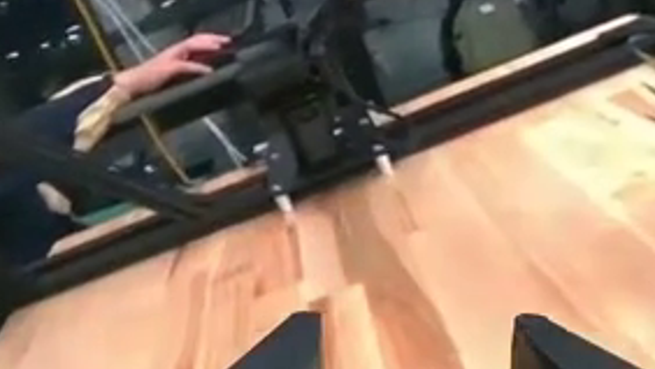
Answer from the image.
Q1. whats closer to the camera the spot at (618, 77) or the spot at (644, 133)
A1. spot at (644, 133)

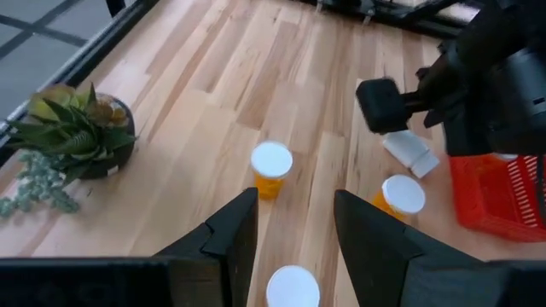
Q2. whats closer to the camera the spot at (218, 20) or the spot at (73, 68)
A2. spot at (73, 68)

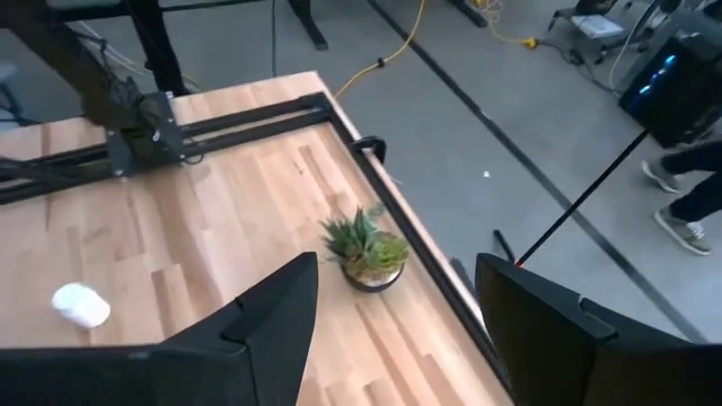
Q3. whats closer to the camera the spot at (503, 374) or the spot at (271, 333)
A3. spot at (271, 333)

